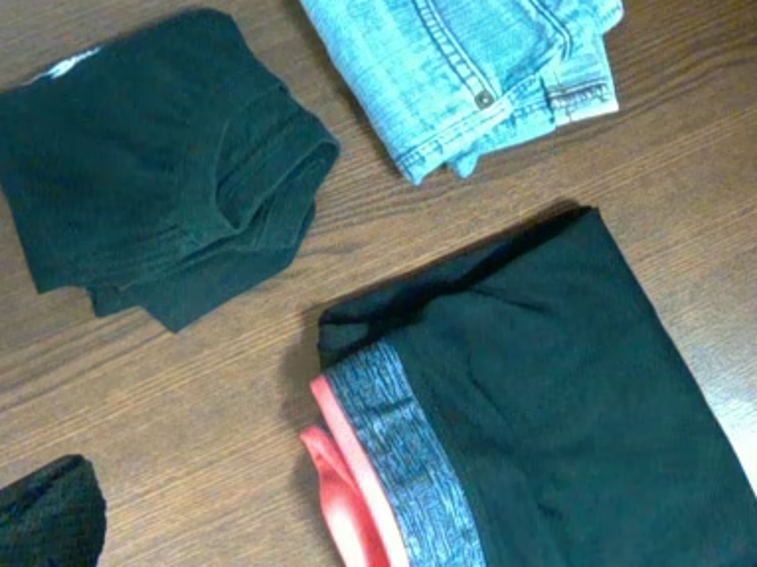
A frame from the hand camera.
Measured from the camera, the blue garment seen at column 461, row 2 is 35.0 cm away.
The estimated distance from the blue garment seen at column 461, row 2 to the black cloth seen at column 554, row 386 is 21.3 cm.
Side to side, the width of the teal garment seen at column 163, row 157 is about 16.4 cm.
